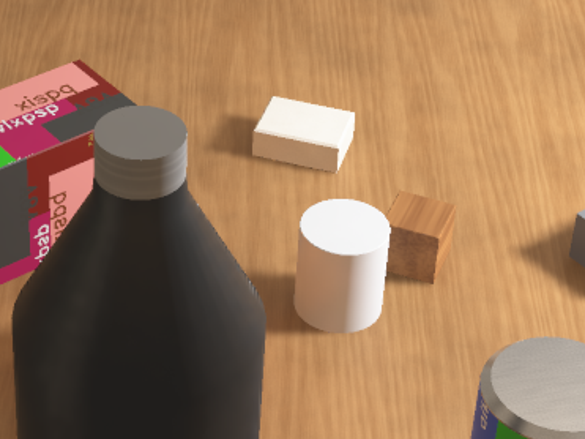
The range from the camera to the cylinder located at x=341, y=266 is 38 in.
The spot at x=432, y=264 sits 40 in from the camera.
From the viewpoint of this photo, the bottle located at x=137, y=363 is 24 in away.
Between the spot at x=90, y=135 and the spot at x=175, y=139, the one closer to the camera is the spot at x=175, y=139.
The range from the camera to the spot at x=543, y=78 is 47 in.
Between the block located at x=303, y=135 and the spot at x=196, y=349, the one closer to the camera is the spot at x=196, y=349.
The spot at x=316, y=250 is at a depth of 38 in.
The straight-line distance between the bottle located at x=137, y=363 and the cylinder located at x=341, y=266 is 14 in.
